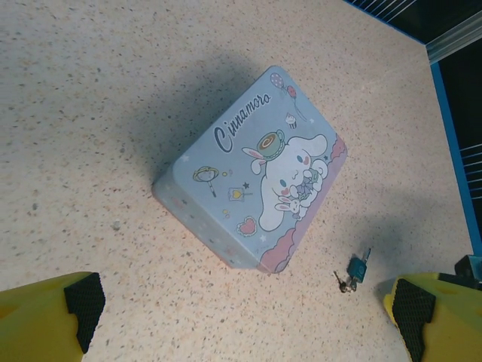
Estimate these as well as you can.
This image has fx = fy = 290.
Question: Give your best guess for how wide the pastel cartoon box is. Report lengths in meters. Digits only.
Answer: 0.126

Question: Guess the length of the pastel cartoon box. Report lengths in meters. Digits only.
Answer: 0.181

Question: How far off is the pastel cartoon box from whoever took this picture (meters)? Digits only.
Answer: 0.250

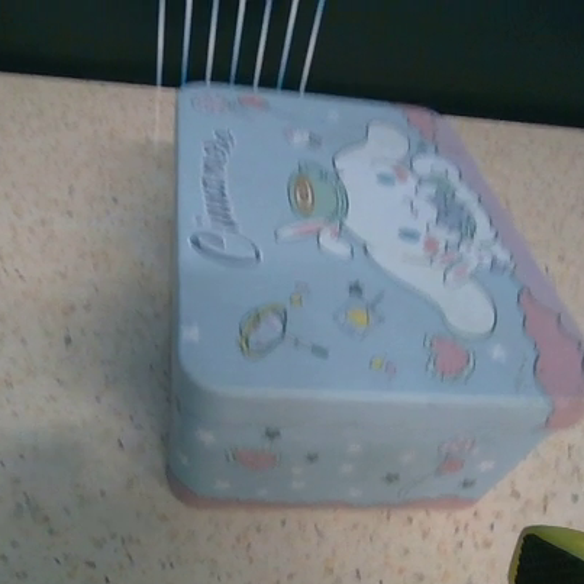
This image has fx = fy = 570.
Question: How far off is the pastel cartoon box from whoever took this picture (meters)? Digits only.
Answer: 0.163

